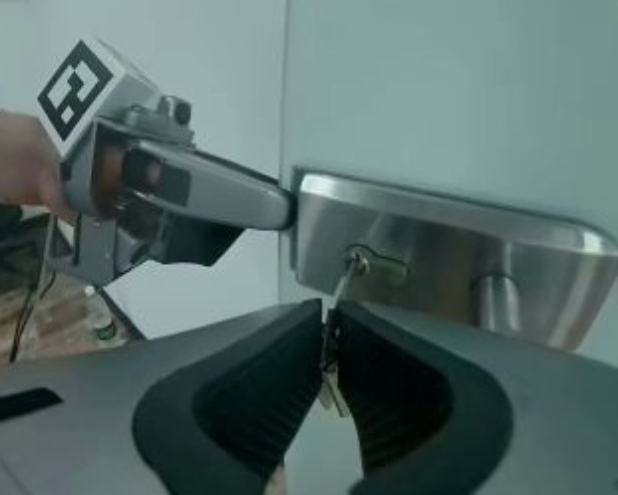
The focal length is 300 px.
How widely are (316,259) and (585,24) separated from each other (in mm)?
185

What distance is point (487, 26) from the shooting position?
0.10 m

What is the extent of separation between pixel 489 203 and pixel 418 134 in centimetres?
5.2

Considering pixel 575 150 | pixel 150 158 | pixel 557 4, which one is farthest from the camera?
pixel 150 158

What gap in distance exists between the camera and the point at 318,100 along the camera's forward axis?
0.15 metres

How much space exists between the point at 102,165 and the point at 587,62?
285mm

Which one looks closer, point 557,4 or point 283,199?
point 557,4

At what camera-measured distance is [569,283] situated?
0.13 m

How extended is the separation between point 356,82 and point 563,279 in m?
0.15

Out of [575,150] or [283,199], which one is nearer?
[575,150]

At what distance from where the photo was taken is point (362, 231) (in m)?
0.16

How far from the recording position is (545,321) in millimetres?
146

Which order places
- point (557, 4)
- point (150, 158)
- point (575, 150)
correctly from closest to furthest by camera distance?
1. point (557, 4)
2. point (575, 150)
3. point (150, 158)

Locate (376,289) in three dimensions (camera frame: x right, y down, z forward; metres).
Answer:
(0.037, 0.024, 0.170)

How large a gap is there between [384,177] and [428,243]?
4.2 cm

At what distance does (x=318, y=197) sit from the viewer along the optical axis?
0.546 feet

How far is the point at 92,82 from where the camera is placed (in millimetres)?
163

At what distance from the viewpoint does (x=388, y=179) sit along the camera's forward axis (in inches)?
6.18

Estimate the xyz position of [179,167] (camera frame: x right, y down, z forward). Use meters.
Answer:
(-0.079, -0.044, 0.170)

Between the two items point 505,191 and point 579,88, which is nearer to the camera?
point 579,88

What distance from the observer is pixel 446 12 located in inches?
3.95

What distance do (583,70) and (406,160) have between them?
3.85 inches

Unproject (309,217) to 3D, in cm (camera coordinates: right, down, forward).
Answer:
(0.0, -1.7, 17.5)
